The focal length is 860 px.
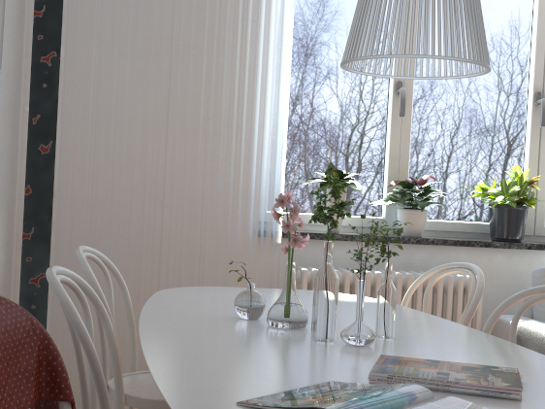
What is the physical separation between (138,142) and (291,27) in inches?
34.6

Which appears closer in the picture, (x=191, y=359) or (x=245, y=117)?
(x=191, y=359)

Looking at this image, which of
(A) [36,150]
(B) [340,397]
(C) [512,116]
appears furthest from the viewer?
(C) [512,116]

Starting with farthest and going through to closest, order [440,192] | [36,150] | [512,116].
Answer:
[512,116] → [440,192] → [36,150]

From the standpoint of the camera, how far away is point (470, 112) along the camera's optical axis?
4505 millimetres

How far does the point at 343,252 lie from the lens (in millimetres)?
4128

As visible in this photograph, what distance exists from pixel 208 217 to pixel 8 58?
45.9 inches

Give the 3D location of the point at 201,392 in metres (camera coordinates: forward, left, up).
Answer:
(1.43, 0.12, -0.31)

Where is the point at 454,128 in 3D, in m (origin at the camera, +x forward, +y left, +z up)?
(4.49, -0.94, 0.39)

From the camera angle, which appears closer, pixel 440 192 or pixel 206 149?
pixel 206 149

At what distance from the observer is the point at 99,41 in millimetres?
3801

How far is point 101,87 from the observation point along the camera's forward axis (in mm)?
3834

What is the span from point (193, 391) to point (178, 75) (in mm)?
2626

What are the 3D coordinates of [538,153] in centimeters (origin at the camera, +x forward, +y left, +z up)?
(455, -139, 27)

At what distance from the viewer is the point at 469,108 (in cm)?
450

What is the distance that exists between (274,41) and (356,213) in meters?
1.00

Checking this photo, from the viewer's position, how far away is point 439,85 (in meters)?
4.47

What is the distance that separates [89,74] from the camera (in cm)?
383

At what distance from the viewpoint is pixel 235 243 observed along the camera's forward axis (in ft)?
13.0

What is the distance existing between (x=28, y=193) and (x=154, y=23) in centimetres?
95

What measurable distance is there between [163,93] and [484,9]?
5.87 feet

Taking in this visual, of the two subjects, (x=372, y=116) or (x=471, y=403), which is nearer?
(x=471, y=403)

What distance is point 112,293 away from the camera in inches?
106
